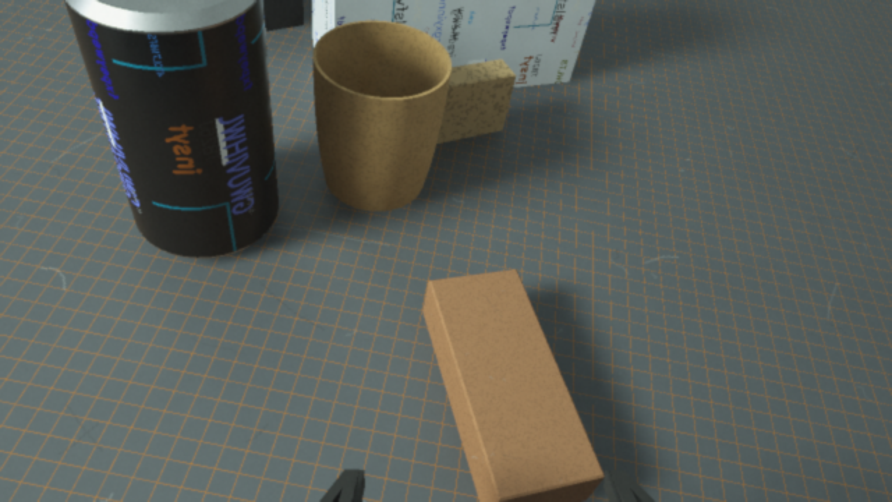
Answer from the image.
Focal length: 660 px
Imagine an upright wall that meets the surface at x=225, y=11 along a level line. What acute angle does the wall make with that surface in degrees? 44 degrees
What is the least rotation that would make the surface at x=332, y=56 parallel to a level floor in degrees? 89 degrees
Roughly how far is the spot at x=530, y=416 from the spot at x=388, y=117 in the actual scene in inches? 5 inches
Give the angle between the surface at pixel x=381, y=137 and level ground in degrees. 89 degrees
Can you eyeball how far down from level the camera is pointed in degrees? 48 degrees
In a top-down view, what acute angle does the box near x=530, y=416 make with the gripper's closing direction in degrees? 74 degrees
